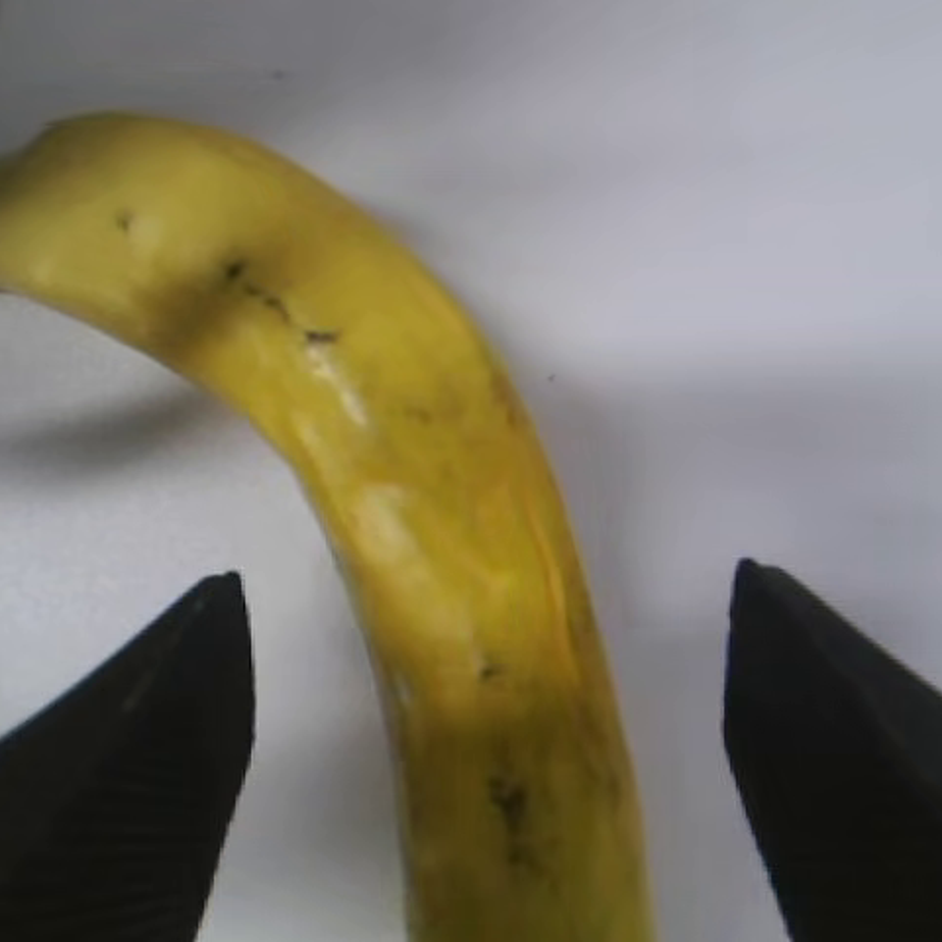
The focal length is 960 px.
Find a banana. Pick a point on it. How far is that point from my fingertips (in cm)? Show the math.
Where the fingertips would meet: at (492, 636), depth ≈ 12.1 cm
Banana: at (460, 591), depth ≈ 12.8 cm
Forward = object depth - fingertip depth = 12.8 - 12.1 = 0.7 cm
Right of the fingertips ≈ -0.4 cm
Down from the fingertips ≈ -0.5 cm
Straight-line distance = √(forward² + right² + down²) = √(0.7² + (-0.4)² + (-0.5)²) = 0.9 cm
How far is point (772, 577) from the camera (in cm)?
11.4
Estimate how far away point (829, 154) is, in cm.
19.2
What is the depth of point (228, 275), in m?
0.131
